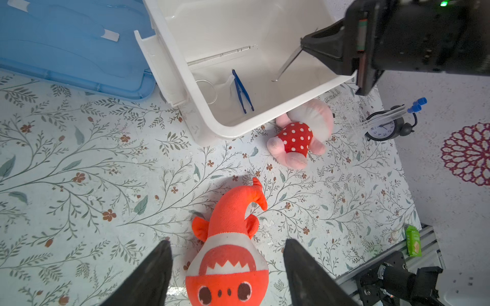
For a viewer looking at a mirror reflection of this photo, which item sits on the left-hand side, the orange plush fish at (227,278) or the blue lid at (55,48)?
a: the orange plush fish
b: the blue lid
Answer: a
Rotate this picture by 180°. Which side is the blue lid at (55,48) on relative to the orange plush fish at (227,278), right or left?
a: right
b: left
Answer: a
